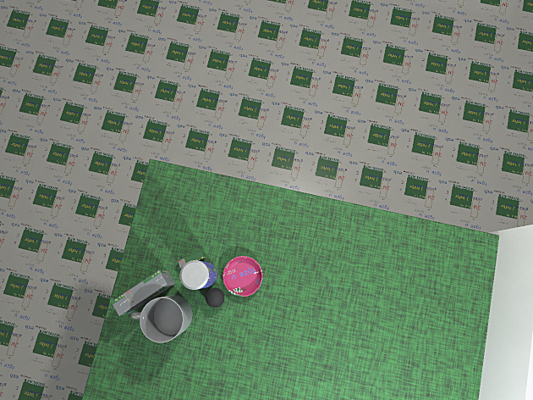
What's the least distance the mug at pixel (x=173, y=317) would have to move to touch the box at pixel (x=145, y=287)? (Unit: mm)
8
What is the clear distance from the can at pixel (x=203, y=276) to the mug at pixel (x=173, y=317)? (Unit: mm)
38
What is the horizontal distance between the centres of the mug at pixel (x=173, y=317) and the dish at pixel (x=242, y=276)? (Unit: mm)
167
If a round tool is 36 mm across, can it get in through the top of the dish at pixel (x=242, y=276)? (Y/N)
Y
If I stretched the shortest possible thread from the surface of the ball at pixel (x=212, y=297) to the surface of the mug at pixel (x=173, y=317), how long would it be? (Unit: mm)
36
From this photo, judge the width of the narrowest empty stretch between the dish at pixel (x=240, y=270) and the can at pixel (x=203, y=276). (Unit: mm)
14
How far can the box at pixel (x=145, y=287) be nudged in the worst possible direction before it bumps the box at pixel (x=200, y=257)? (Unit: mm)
28
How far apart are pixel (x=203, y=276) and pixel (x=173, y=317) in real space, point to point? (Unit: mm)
173
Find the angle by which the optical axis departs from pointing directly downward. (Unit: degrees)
10
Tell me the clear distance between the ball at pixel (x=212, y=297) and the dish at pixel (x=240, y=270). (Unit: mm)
11
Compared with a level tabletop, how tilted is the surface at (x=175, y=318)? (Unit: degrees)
0
